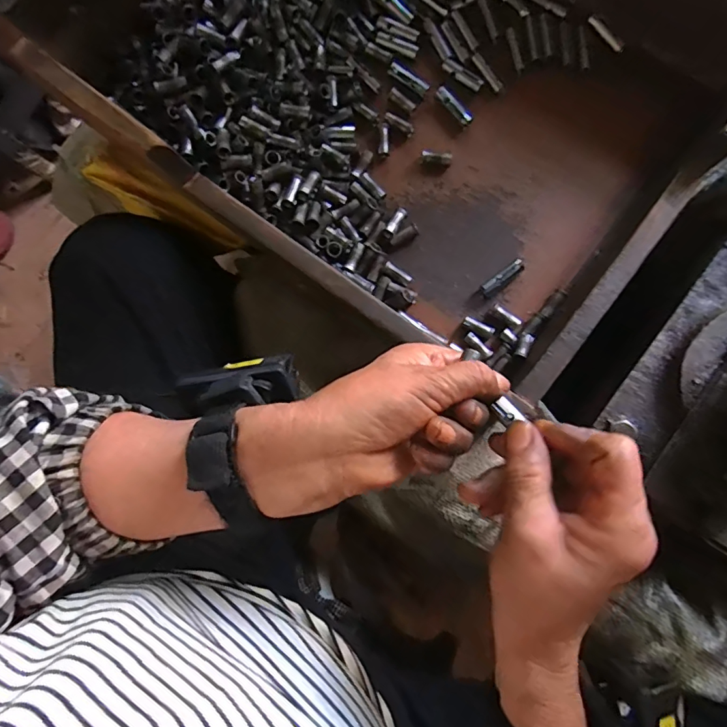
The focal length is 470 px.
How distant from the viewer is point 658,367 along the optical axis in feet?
1.130

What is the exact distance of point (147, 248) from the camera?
38.7 centimetres

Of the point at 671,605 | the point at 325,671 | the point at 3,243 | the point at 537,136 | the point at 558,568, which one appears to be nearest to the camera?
the point at 558,568

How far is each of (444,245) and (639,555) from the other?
27.1cm

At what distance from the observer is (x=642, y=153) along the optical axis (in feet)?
1.231

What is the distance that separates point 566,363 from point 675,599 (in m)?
0.197

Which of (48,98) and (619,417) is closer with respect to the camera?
(619,417)

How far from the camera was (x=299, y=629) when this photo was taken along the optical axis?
33.1 cm

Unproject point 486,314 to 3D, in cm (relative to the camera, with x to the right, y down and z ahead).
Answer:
(10.1, -4.1, 39.0)

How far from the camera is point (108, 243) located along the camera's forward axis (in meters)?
0.373

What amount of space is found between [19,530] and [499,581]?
24.6 centimetres

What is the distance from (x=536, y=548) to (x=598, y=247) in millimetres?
263

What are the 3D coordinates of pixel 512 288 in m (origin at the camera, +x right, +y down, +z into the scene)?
(0.124, -0.062, 0.392)

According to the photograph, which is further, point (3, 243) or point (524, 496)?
point (3, 243)

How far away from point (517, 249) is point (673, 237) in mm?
122

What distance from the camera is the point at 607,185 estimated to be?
383 millimetres

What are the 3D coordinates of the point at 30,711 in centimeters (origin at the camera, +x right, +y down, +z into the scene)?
(-12.9, 13.5, 18.4)

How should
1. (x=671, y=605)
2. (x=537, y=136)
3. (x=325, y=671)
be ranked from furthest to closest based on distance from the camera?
(x=537, y=136)
(x=671, y=605)
(x=325, y=671)

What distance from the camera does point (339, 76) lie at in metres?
0.386

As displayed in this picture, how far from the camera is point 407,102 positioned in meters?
0.394

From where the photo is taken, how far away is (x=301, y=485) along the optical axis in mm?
242

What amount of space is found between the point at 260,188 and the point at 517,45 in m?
0.240

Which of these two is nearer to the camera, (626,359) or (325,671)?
(325,671)
